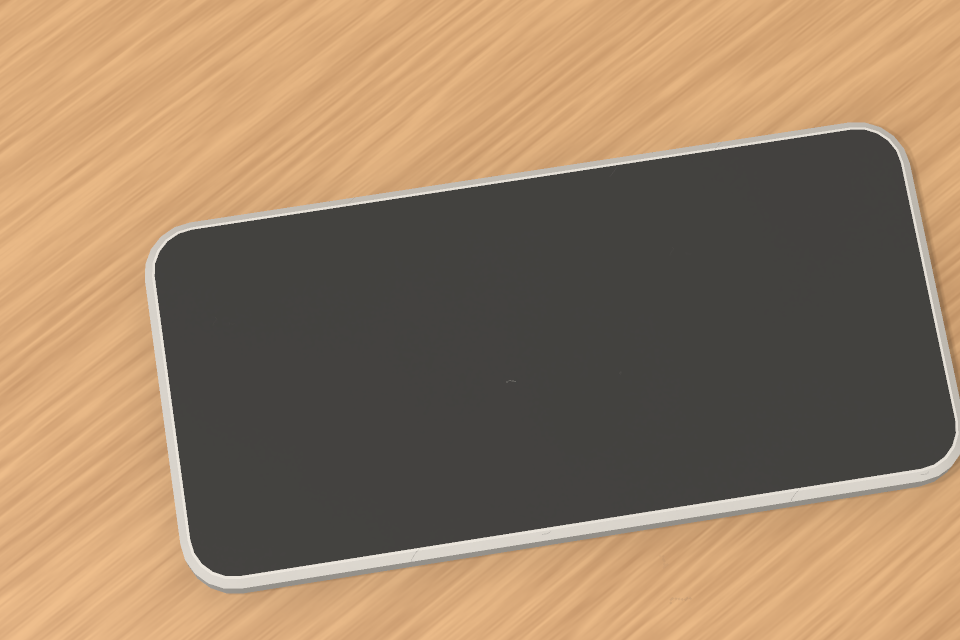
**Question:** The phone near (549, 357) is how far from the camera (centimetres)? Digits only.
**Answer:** 51.3

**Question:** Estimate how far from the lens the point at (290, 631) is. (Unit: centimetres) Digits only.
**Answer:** 50.8

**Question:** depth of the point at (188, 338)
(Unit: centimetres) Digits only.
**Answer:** 51.4

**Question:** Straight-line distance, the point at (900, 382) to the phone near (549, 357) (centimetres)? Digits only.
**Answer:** 6.4

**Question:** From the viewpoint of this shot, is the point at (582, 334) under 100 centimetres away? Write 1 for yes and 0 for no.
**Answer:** 1

